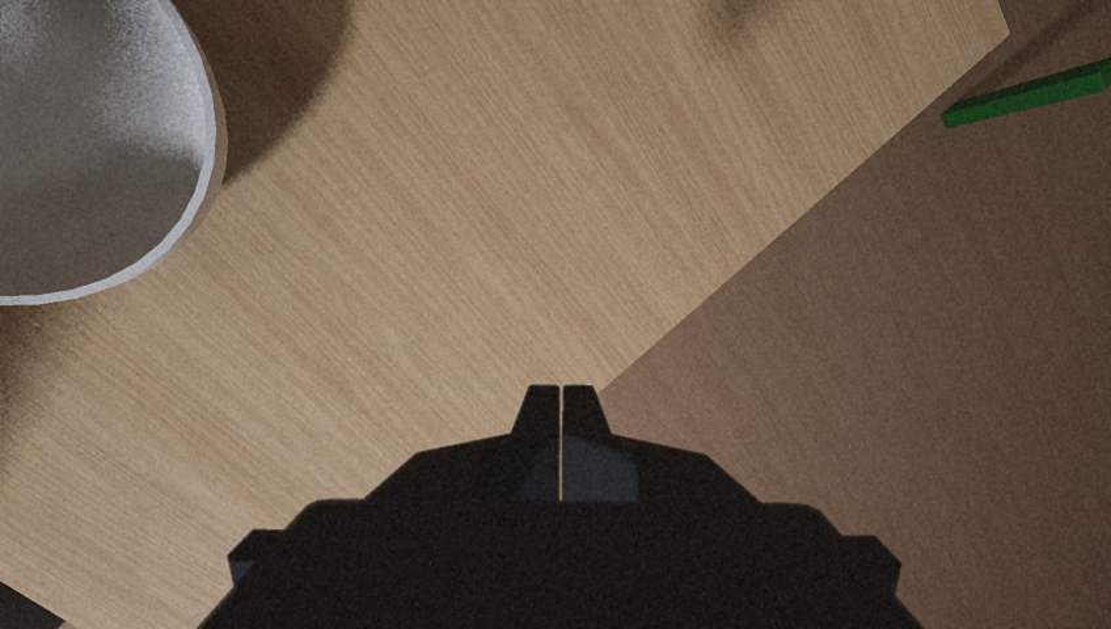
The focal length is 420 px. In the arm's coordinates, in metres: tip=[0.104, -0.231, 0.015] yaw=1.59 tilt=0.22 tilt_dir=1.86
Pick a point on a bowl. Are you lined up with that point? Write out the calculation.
Bowl: at (101, 143)
Going straight down, the gripper lands at: (517, 333)
Error right in the image ≈ -0.164 m
Error up in the image ≈ 0.083 m
Image right, in the arm's axes = (cos(yaw), sin(yaw)) = (cos(1.59), sin(1.59)) = (-0.019, 1.000)
Image up, in the arm's axes = (-sin(yaw), cos(yaw)) = (-1.000, -0.019)
Move = error right × image right + error up × image up = -0.164 × (-0.019, 1.000) + 0.083 × (-1.000, -0.019) = (-0.080, -0.166) m
New position = tip + move = (0.104, -0.231) + (-0.080, -0.166) = (0.024, -0.397) m
Length of the move = √((-0.080)² + (-0.166)²) = 0.184 m
Lined up (within 0.02 m)? 0.184 ≥ 0.02, so no
